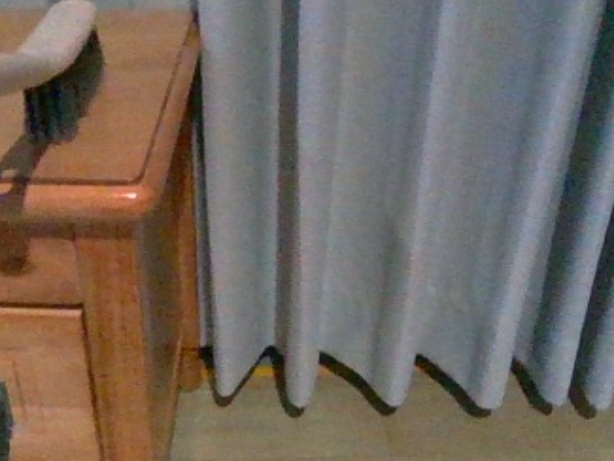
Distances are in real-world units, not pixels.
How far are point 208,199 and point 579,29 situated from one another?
401 mm

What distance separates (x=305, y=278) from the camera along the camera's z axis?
85.9 cm

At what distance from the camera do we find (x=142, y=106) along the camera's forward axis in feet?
1.742

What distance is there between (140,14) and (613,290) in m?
0.622

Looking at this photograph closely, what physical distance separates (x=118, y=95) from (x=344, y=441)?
1.894 feet

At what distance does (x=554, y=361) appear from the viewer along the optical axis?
3.192ft

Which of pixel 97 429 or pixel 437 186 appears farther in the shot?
pixel 437 186

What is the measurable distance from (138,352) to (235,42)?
13.86 inches

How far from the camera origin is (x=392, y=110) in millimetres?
818

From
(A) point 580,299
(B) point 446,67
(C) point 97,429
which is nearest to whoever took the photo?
(C) point 97,429

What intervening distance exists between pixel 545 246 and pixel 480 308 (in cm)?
10.7

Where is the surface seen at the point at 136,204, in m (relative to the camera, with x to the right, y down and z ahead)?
(-0.100, -0.015, 0.438)

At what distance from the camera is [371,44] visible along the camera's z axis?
0.779 meters

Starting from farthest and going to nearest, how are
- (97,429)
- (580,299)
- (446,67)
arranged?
(580,299)
(446,67)
(97,429)

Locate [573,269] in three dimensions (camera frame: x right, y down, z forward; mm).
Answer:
(306, 45, 892)

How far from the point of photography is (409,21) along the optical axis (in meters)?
0.764

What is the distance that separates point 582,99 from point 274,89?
1.057 ft

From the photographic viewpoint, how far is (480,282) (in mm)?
925

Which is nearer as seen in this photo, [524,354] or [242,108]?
[242,108]

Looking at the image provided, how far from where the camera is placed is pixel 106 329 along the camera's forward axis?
49.8cm

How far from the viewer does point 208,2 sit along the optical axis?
2.335ft

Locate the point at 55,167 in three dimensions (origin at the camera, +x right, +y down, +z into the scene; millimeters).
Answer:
(-153, -39, 449)
